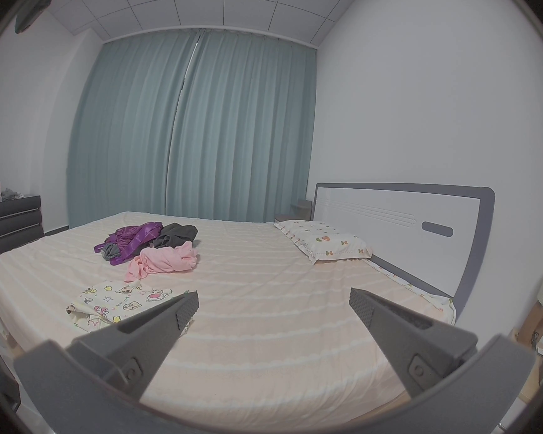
> Along the viewing direction, how far away is pixel (153, 182), in metres? Round it.
about 1.5 m
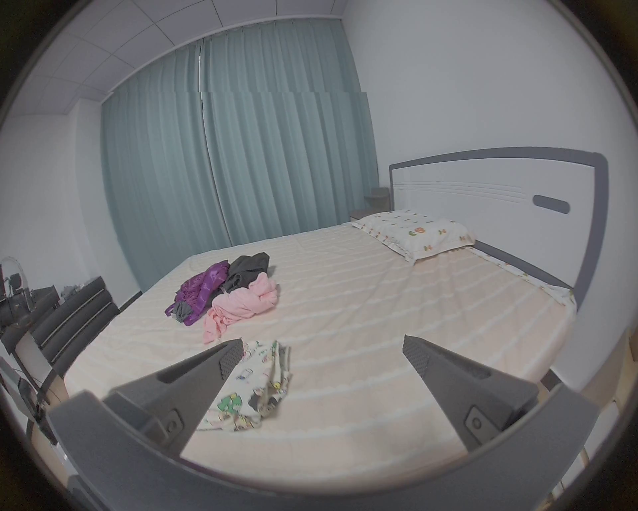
> Along the viewing direction, how far away is pixel (386, 139), in metres? Round it.
about 1.3 m
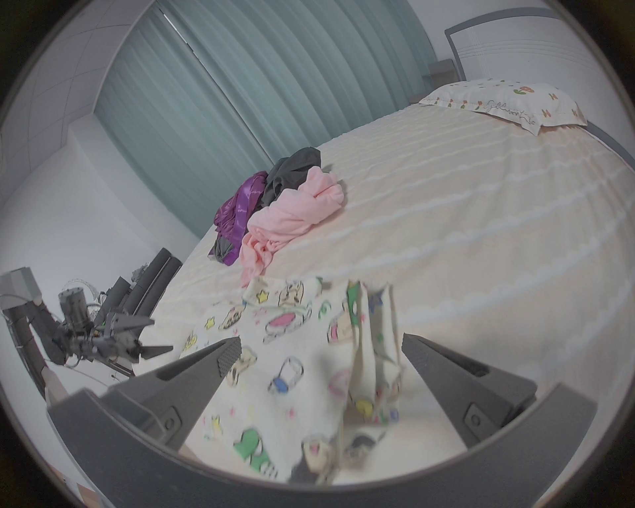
> Along the viewing direction, how far away is pixel (165, 266), in metres? Round it.
about 1.7 m
